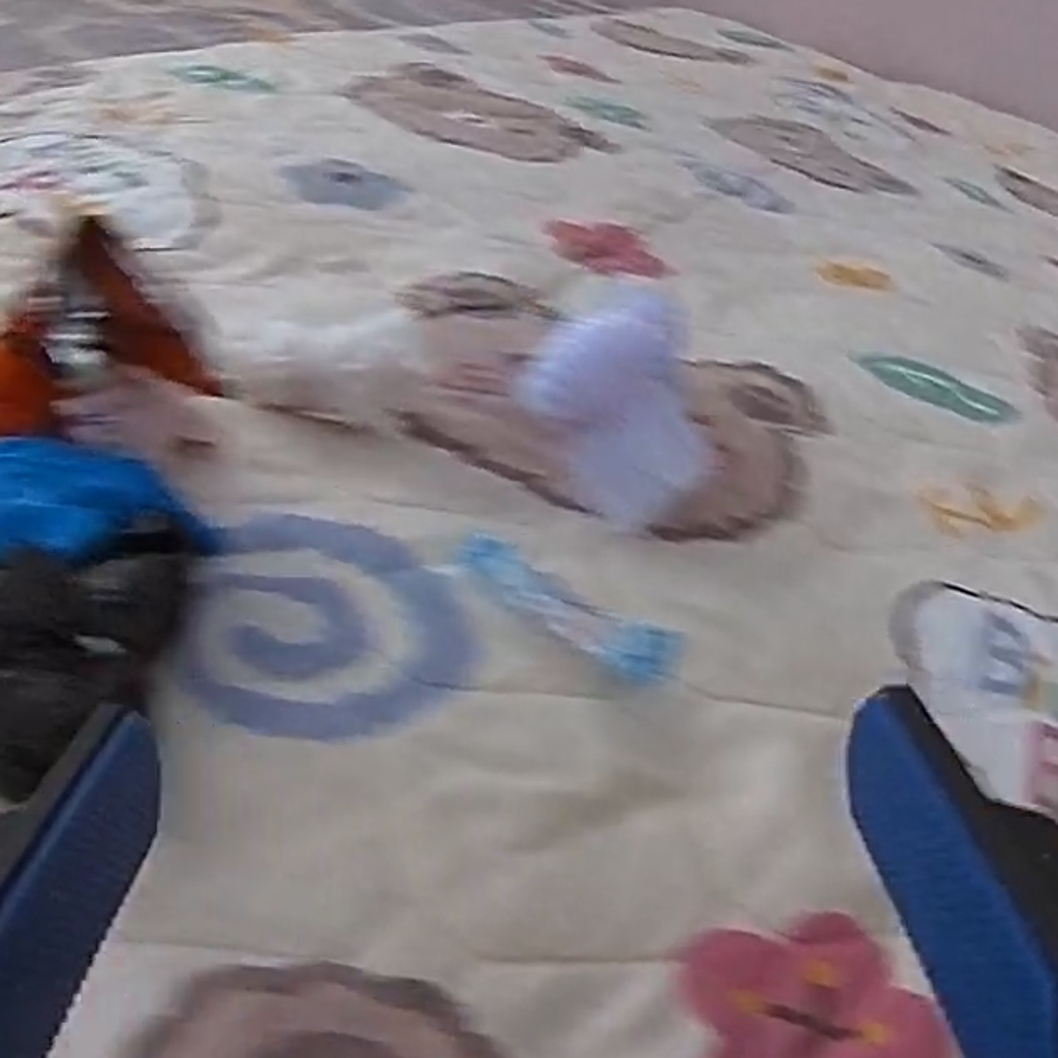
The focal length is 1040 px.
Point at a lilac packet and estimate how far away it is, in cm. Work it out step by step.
Location: (621, 392)
Edge pixels: (572, 315), (683, 503)
Size in pixels = sqrt((683 - 572)**2 + (503 - 315)**2) = 218 px
True size ~ 8.5 cm
Depth = focal length * true size / size in pixels = 1040 * 8.5 / 218 = 40.6 cm
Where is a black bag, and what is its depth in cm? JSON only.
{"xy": [37, 645], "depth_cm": 23.4}
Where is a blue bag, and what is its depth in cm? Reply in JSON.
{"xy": [21, 500], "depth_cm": 29.1}
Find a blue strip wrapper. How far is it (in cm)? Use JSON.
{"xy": [571, 611], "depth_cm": 35.6}
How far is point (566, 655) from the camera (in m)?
0.344
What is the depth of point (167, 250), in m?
0.533
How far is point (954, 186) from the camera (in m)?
1.134
